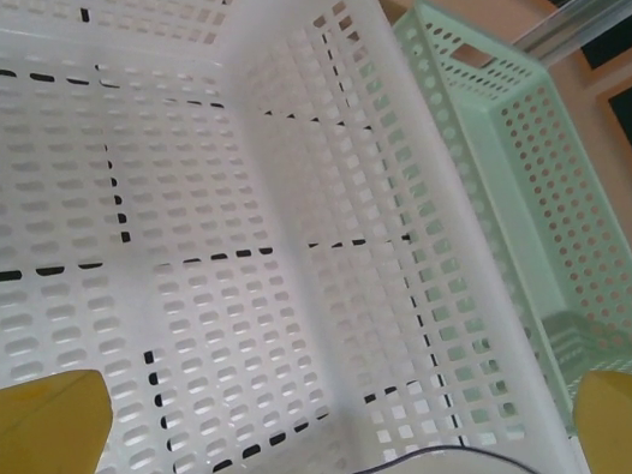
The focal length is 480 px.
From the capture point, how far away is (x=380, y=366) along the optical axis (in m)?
0.253

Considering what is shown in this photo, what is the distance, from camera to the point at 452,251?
0.224 meters

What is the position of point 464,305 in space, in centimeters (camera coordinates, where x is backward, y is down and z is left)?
(-22.2, 3.2, -7.0)

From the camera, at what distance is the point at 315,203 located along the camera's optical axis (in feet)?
0.913

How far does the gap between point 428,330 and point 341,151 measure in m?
0.107

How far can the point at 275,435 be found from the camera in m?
0.244

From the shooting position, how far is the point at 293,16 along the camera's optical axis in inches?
10.71

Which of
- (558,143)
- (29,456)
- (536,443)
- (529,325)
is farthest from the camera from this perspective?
(558,143)

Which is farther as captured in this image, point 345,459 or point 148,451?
point 345,459

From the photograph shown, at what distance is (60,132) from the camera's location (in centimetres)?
22.8

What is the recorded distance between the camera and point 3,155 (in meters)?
0.209

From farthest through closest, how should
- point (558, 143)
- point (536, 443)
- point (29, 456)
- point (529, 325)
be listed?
point (558, 143) → point (529, 325) → point (536, 443) → point (29, 456)

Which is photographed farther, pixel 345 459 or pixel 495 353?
pixel 345 459

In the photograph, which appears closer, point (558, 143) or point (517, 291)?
point (517, 291)

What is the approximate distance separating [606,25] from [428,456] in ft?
1.834

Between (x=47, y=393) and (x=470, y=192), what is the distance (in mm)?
293

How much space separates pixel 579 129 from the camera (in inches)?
22.85

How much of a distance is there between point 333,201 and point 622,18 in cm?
50.1

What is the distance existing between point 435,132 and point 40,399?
0.206 metres

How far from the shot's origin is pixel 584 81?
22.55 inches

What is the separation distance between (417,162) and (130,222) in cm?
14.4

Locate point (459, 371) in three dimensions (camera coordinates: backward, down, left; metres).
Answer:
(-0.227, 0.064, -0.069)

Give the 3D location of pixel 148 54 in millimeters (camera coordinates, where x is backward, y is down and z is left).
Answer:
(-272, -105, 96)
